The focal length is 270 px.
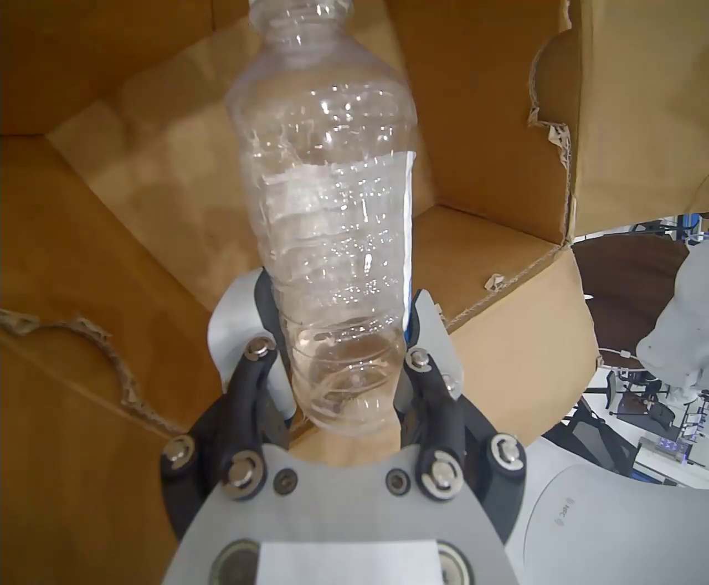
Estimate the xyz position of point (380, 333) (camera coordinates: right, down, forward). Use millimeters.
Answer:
(14, 15, 108)

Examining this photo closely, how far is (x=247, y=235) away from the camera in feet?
0.92

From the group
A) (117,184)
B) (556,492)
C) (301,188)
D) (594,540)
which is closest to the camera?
(301,188)

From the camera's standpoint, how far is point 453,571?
0.05 metres

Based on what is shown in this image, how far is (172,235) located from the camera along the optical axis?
25.1 centimetres

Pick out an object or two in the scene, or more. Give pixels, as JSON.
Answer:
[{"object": "clear plastic bottle", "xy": [326, 194]}]

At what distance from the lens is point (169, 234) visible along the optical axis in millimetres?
250

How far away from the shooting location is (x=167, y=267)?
0.852 feet

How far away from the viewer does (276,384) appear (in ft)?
0.30

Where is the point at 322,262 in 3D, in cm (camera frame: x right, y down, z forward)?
(-0.8, -1.1, 9.5)

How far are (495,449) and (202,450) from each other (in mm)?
77

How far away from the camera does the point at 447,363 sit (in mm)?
94

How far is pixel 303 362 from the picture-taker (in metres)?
0.11

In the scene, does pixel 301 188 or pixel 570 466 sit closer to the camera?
pixel 301 188

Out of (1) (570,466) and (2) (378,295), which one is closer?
(2) (378,295)

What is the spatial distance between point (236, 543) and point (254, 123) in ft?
0.34

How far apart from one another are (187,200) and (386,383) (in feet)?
0.81

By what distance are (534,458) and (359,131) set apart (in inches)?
21.77
